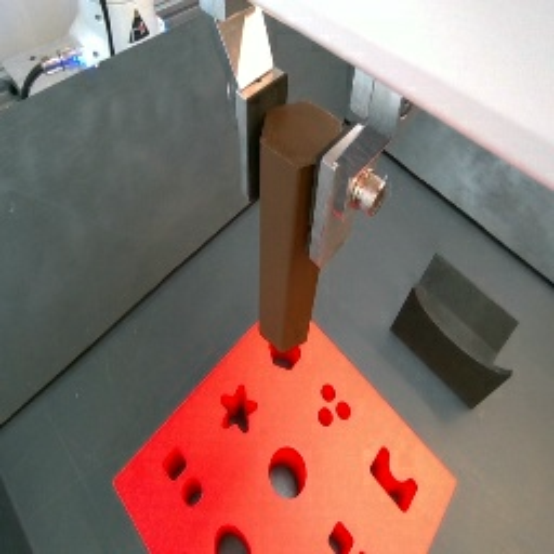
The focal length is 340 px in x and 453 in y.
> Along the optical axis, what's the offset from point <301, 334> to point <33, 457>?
My estimate is 0.144 m.
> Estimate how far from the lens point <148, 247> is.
I'd estimate 0.436 m.
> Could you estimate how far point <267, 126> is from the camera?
The depth is 0.137 m.
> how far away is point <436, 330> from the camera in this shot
Around 0.394 m.
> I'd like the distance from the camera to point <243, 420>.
About 0.368 m from the camera.
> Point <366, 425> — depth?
It's about 0.341 m away.
